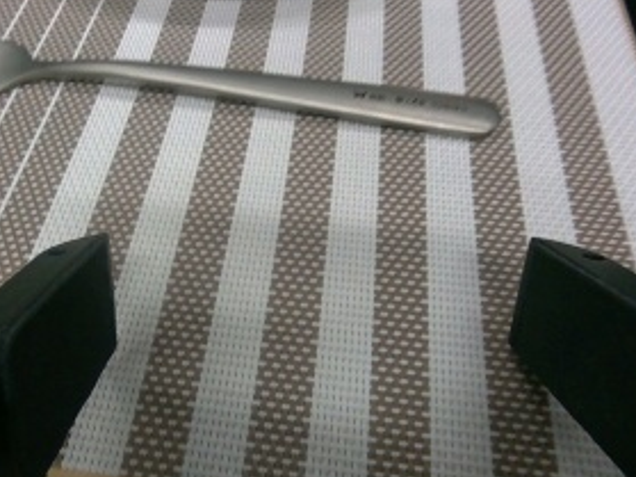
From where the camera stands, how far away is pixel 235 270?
0.362ft

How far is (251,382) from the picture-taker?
0.098m

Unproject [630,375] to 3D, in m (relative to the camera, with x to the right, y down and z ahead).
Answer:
(0.041, 0.018, 0.070)

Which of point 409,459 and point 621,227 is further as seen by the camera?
point 621,227

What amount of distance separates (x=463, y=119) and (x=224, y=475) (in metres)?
0.102

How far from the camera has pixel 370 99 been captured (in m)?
0.134

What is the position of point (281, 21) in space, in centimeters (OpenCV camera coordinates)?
(-1.2, -6.7, 15.4)

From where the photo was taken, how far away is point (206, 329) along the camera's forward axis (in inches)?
4.05

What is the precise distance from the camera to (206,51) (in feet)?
0.477

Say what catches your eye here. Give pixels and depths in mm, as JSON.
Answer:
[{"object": "fork", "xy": [158, 74], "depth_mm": 134}]

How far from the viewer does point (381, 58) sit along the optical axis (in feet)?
0.483

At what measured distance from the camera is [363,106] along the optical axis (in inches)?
5.23

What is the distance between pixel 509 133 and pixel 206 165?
79 mm

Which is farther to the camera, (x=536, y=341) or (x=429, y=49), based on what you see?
(x=429, y=49)

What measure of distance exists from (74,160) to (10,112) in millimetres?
28

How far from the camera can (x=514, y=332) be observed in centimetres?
10.2

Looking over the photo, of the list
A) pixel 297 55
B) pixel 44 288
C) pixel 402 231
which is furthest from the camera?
pixel 297 55

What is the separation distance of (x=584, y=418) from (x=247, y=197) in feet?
0.262
